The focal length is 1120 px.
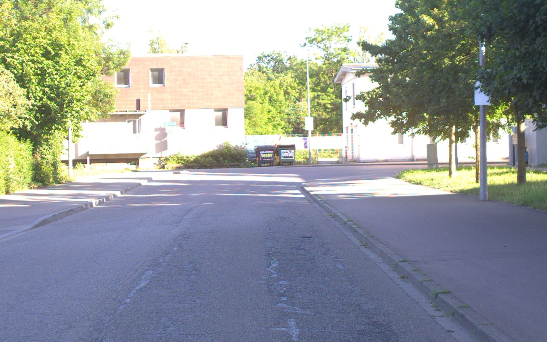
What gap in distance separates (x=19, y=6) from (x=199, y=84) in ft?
102

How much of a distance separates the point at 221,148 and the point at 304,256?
60.1 metres

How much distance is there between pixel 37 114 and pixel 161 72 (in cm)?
4002

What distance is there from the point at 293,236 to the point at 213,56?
5682 centimetres

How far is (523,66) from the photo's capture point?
63.0 ft

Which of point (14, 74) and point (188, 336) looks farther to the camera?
point (14, 74)

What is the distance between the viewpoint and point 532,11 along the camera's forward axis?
693 inches

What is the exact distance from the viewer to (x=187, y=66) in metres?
75.6

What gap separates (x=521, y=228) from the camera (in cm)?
1882

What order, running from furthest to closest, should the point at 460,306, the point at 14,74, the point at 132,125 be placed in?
the point at 132,125 → the point at 14,74 → the point at 460,306

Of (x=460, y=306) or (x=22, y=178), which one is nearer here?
(x=460, y=306)

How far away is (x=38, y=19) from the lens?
5271 centimetres

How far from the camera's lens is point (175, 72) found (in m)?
75.8

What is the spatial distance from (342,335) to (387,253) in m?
6.83

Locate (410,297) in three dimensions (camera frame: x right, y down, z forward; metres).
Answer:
(1.45, 1.33, 11.90)

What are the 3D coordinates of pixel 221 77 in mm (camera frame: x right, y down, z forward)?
(-3498, -6267, 75971)

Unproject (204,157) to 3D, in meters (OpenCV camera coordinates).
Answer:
(-4.65, -0.90, 75.23)

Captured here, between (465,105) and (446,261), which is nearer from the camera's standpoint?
(446,261)

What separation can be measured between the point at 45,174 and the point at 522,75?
2836 cm

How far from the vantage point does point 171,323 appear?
32.8 feet

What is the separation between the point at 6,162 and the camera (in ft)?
118

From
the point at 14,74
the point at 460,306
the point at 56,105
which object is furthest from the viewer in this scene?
the point at 56,105

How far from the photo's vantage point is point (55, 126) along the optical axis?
4455 centimetres
